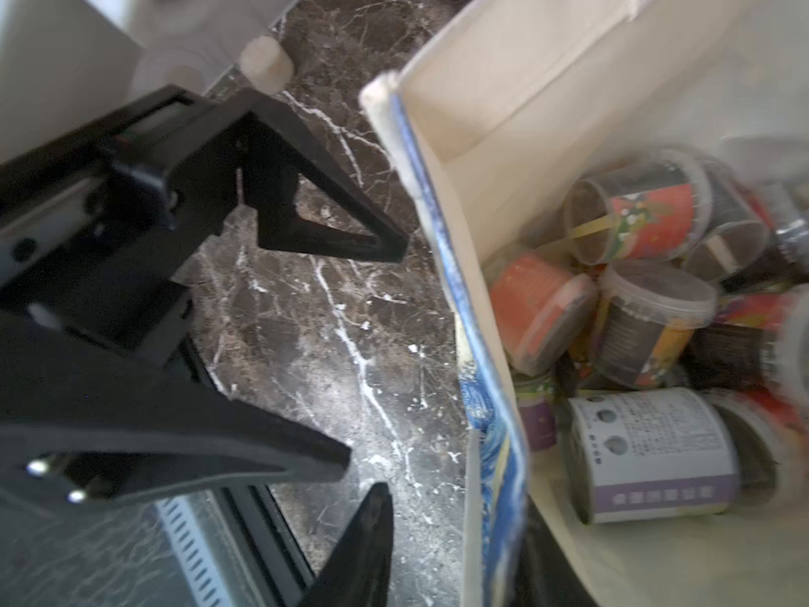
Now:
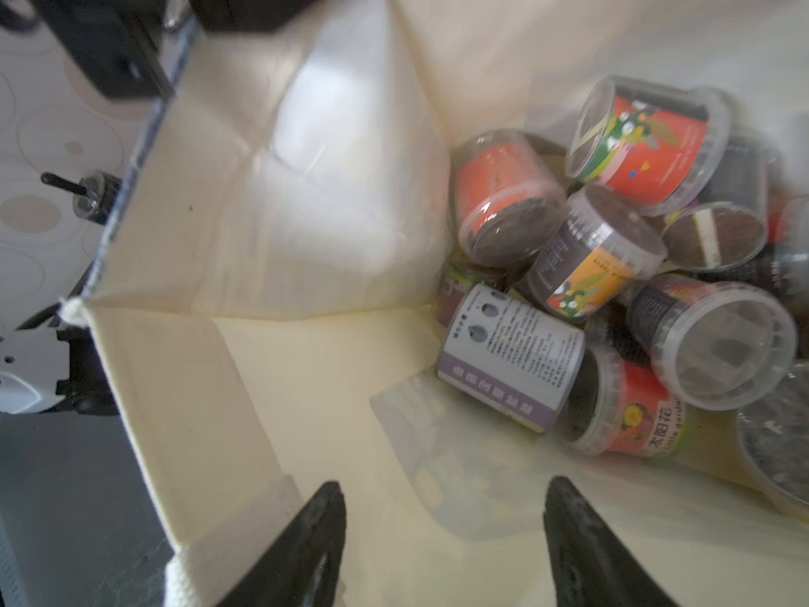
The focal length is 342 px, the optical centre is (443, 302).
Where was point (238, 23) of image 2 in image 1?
moved
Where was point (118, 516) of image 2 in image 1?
hidden
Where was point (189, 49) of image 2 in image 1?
moved
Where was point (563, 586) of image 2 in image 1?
on the gripper
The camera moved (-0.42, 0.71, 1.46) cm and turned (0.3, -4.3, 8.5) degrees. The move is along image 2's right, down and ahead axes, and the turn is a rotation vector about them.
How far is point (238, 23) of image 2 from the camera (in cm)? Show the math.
Match in image 1: it moved, so can't triangulate
Depth by eye: about 8.7 cm
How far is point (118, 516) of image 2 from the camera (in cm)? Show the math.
Match in image 1: hidden, so can't triangulate
Depth by eye: about 46.8 cm
